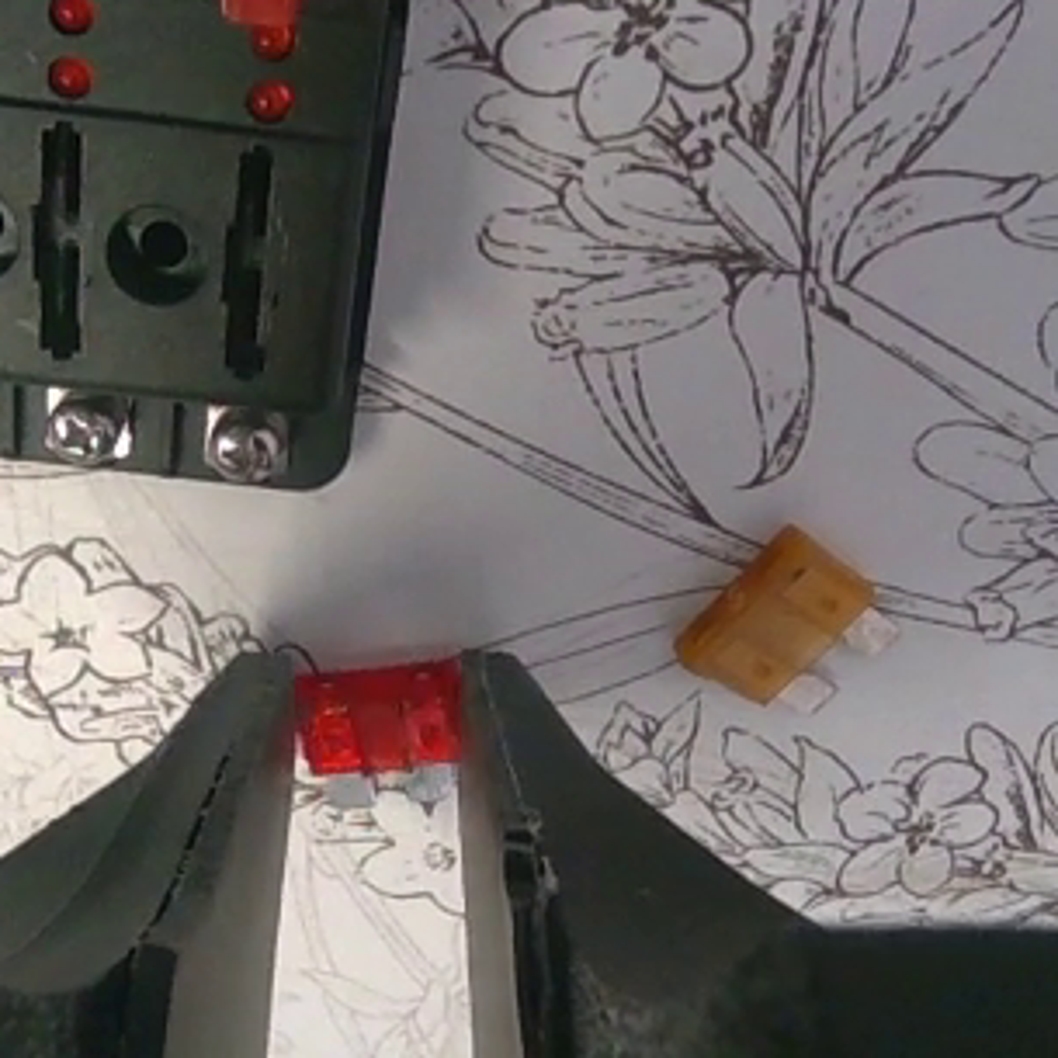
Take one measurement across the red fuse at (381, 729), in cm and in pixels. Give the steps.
Actual span ≈ 1.1 cm
Endpoints: (376, 671), (385, 771)
Span in pixels = √((385 − 376)² + (771 − 671)²) = 100 px
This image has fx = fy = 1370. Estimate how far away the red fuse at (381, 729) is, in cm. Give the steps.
Depth = focal length × actual span / span in pixels = 1370 × 1.1 / 100 = 15.1 cm
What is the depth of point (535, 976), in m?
0.069
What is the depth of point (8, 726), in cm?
15.5
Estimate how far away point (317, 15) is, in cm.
10.0
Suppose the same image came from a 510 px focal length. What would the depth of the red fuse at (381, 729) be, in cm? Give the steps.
Depth = focal length × actual span / span in pixels = 510 × 1.1 / 100 = 5.6 cm
